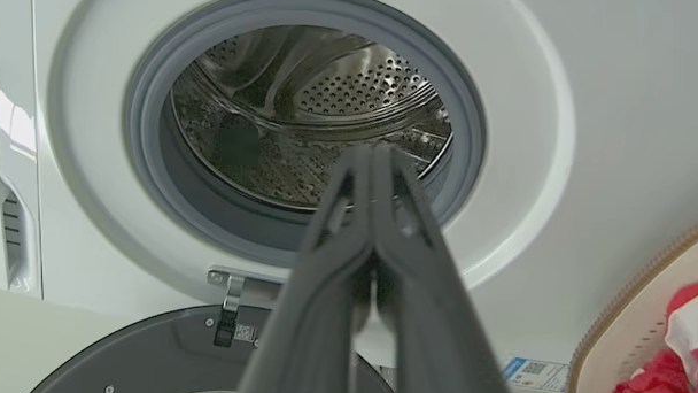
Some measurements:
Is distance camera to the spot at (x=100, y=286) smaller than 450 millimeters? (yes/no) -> No.
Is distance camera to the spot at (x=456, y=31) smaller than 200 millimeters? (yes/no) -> No.
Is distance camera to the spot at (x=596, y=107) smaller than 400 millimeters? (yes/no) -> No.
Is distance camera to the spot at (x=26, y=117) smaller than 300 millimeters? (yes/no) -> No.
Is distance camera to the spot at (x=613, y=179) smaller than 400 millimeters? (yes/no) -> No.
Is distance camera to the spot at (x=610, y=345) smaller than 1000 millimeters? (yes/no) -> Yes.
